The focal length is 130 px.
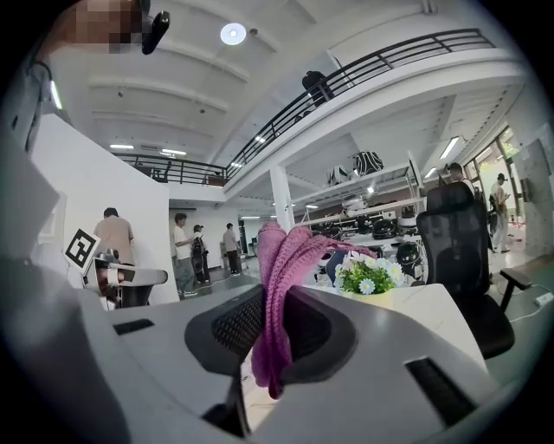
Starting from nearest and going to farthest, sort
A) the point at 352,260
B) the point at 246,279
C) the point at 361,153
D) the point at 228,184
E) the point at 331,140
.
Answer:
the point at 352,260 < the point at 361,153 < the point at 331,140 < the point at 246,279 < the point at 228,184

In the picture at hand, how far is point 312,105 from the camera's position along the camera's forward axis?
6.754ft

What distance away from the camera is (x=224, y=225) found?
5.24 meters

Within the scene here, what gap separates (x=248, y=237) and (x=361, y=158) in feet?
16.93

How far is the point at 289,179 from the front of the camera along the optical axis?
3405 mm

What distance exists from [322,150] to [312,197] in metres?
1.19

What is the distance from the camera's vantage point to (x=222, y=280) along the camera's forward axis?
132.25 inches

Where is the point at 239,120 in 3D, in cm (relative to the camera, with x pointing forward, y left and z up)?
(371.9, 122.5, 337.6)

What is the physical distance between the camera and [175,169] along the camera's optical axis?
146.86 inches

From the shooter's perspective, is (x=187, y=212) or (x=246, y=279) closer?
(x=246, y=279)

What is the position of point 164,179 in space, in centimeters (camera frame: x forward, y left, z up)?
(328.2, 350.3, 128.6)

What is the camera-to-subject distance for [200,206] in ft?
15.19

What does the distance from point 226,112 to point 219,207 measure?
398.4 centimetres

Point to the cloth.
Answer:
(281, 261)

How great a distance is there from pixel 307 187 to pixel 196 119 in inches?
209.43

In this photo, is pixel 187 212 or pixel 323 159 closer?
pixel 323 159

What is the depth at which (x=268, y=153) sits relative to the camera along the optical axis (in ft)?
7.96

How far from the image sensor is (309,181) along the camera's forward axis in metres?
4.05
